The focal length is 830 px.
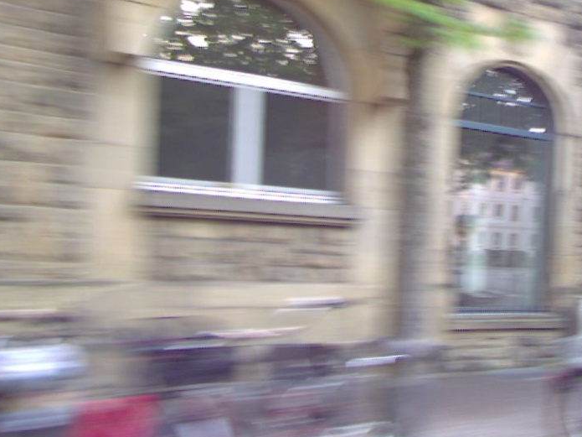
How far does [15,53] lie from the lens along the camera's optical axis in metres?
7.01

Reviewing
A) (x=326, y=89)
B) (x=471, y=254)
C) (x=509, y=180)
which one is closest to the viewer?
(x=326, y=89)

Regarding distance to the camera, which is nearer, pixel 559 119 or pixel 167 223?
pixel 167 223

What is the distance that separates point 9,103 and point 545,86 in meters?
6.23

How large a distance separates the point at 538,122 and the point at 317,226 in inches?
151

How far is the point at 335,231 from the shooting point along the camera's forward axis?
841 cm

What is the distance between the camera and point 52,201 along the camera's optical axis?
7.12m

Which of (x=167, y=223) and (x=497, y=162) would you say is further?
(x=497, y=162)

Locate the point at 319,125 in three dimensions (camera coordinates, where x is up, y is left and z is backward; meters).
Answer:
(1.12, -0.38, -10.52)

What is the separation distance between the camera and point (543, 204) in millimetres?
10242

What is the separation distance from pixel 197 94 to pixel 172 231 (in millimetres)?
3856

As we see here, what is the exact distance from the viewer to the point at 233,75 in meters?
8.21

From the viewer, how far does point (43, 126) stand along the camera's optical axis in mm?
7080

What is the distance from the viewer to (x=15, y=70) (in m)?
7.00

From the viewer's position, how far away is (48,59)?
714 cm

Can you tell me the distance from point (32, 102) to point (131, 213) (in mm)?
1188

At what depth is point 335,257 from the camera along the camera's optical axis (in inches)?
331

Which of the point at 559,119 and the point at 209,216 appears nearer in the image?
the point at 209,216

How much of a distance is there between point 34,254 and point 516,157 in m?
8.39

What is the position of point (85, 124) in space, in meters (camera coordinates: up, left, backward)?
(0.76, 1.72, -7.26)

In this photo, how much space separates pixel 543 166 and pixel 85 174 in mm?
5833

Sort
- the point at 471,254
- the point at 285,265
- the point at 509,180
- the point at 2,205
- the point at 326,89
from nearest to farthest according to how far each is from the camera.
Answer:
the point at 2,205 → the point at 285,265 → the point at 326,89 → the point at 509,180 → the point at 471,254

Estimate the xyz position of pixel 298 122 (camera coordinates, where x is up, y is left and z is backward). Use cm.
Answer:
(119, -12, -1094)
